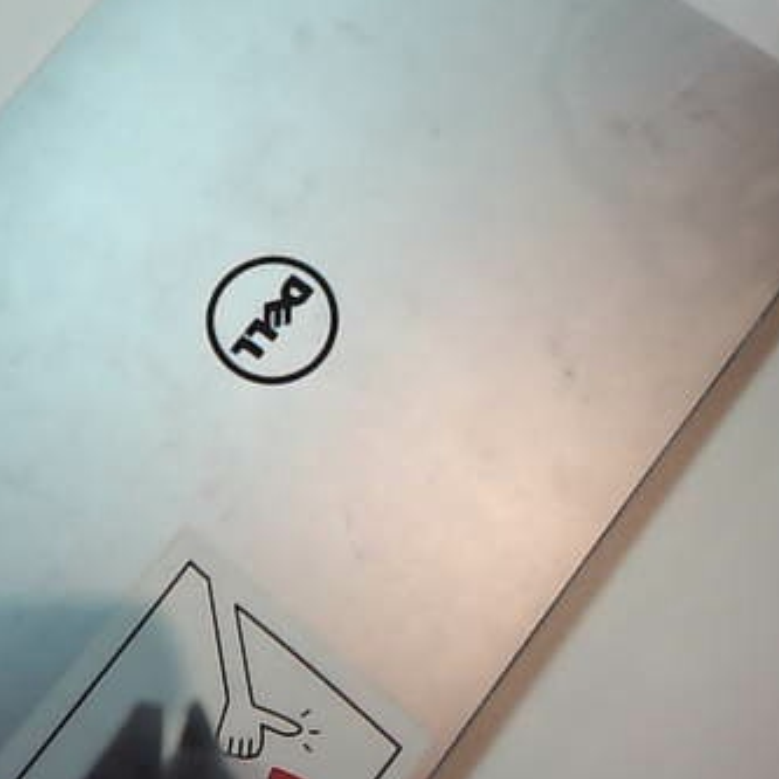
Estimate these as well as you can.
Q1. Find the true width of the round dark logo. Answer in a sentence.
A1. The width across the round dark logo works out to 40 mm.

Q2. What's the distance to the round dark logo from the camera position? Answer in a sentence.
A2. From the viewpoint of this photo, the round dark logo is 321 mm away.

